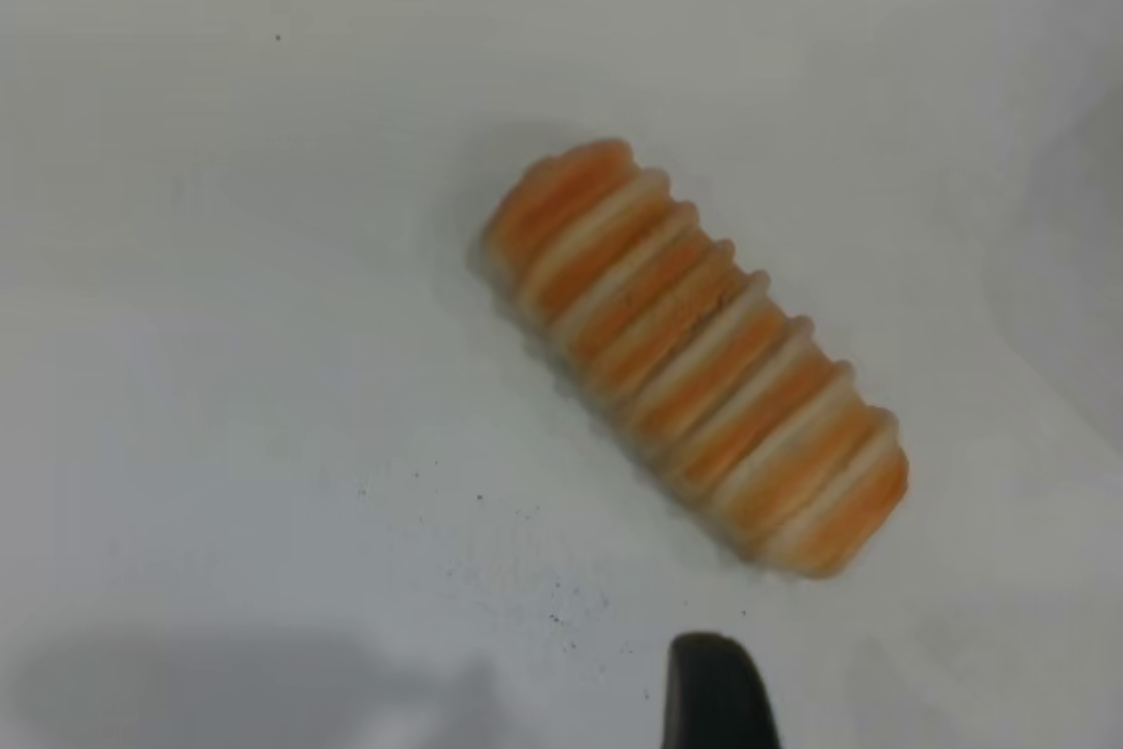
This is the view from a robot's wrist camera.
Not the length, the width: how wide is the bread at (716, 384) (centimeters)?
About 5.3 centimeters across.
Give an estimate of the overall length of the bread at (716, 384). Give it in centimeters.
I'd guess 13.1 centimeters.
Say the depth of the bread at (716, 384). Give it in centimeters.
Looks like 31.4 centimeters.
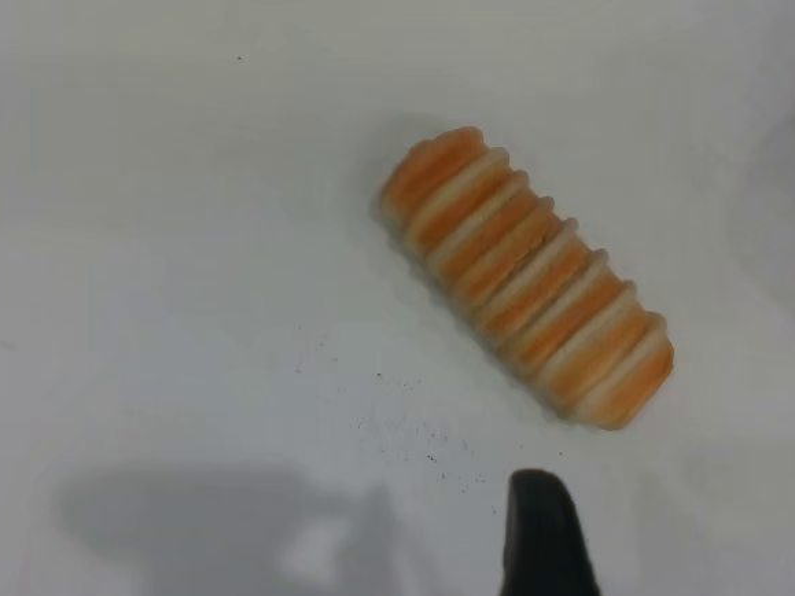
Say the depth of the bread at (569, 326). Give it in centimeters.
Looks like 31.4 centimeters.
